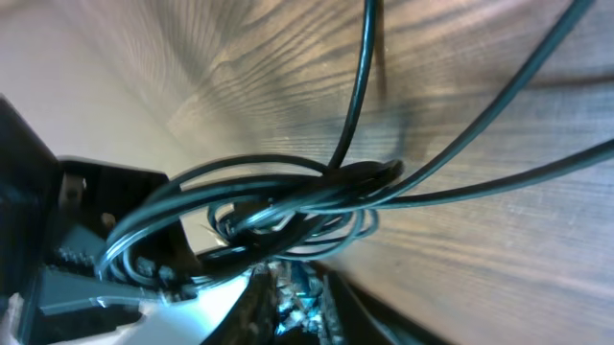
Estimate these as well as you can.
(1) the dark curve less than 0.7 inches from the end effector fingertips
Solution: No.
